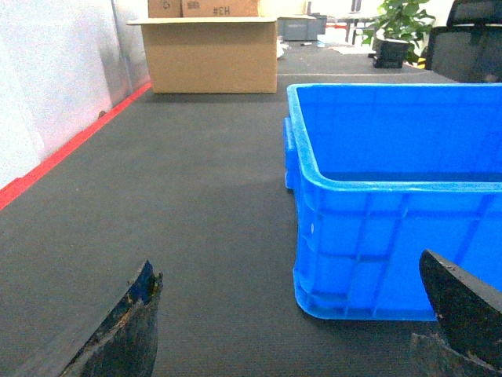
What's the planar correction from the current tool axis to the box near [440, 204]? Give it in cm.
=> right 13.4 cm and down 6.2 cm
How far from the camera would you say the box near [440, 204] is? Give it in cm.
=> 24.8 cm
